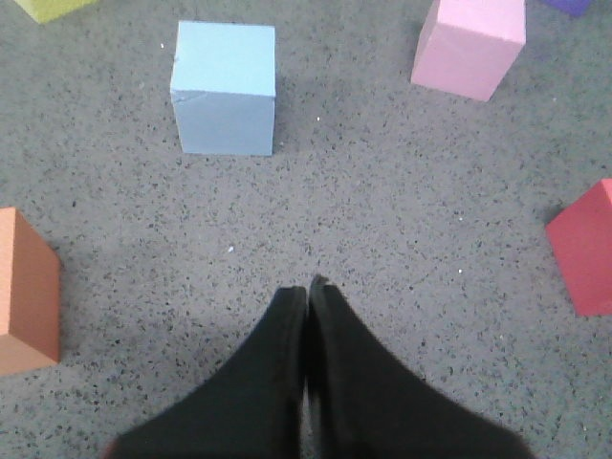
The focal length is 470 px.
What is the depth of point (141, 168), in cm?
30.3
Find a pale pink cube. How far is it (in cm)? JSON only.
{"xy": [472, 38], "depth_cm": 32.5}
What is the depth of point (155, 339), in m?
0.250
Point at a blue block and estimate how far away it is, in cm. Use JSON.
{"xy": [224, 81], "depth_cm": 27.0}
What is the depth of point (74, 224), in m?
0.279
